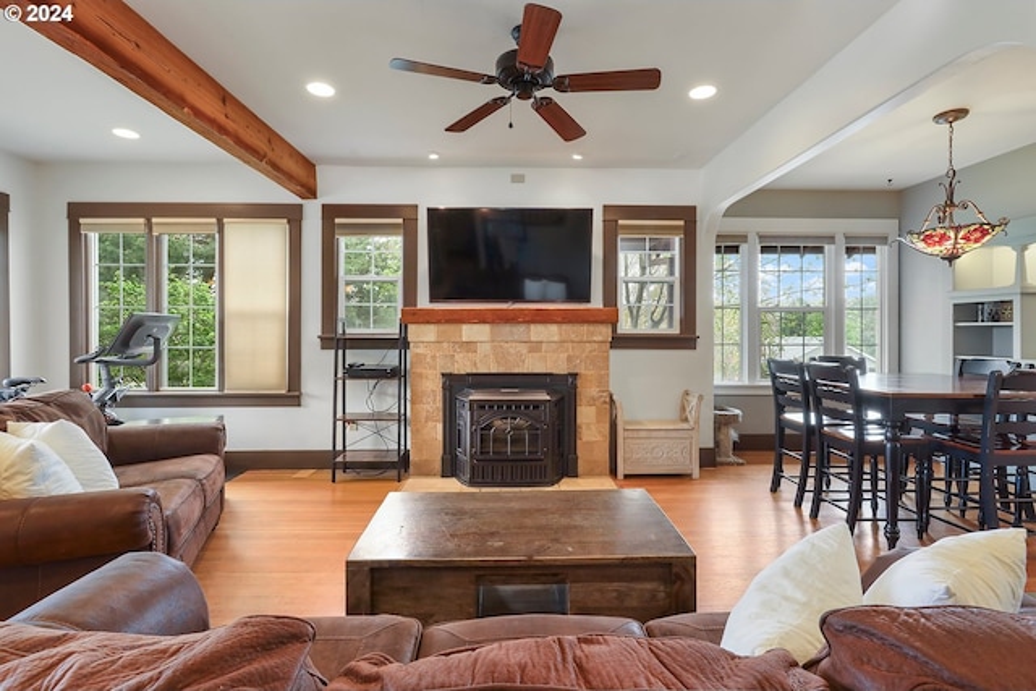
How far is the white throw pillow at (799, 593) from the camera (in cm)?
93.0
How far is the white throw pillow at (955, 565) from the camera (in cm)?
85.3
